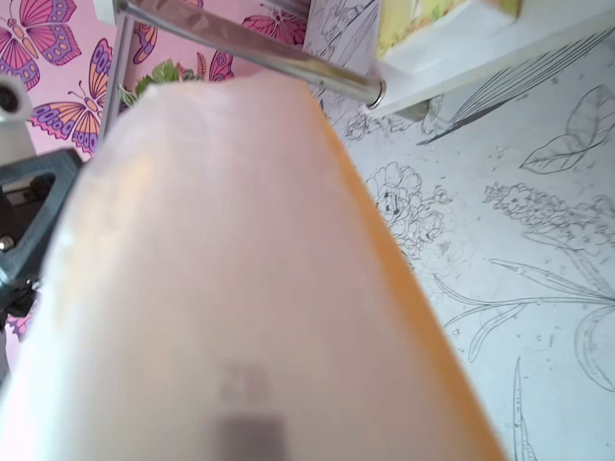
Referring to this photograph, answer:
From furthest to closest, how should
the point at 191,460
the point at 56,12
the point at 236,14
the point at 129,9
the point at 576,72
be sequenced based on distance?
1. the point at 236,14
2. the point at 56,12
3. the point at 576,72
4. the point at 129,9
5. the point at 191,460

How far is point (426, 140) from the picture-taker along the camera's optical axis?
38.9 cm

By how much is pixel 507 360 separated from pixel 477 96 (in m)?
0.226

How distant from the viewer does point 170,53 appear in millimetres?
670

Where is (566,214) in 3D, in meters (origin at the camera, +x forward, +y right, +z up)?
(0.267, 0.184, 0.012)

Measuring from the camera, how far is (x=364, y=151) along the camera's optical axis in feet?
1.591

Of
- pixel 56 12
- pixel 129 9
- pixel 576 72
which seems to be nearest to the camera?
pixel 129 9

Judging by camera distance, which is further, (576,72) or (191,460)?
(576,72)

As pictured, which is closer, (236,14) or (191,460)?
(191,460)

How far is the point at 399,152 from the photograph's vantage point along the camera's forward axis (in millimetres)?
423

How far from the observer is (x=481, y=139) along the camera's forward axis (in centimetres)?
33.1

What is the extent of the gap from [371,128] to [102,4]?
0.361 meters

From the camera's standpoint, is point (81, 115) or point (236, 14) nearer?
point (81, 115)

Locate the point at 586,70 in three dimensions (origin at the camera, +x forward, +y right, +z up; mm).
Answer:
(271, 202, 111)

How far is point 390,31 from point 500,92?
0.387ft

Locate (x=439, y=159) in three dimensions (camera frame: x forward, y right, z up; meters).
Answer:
(0.369, 0.137, 0.072)

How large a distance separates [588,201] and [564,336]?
8.9 centimetres

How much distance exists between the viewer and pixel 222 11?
71.7 cm

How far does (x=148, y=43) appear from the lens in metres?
0.645

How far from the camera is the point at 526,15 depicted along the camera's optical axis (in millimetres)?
245

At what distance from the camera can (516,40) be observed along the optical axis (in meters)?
0.246

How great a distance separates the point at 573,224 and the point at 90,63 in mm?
801

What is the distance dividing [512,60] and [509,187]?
9.7cm
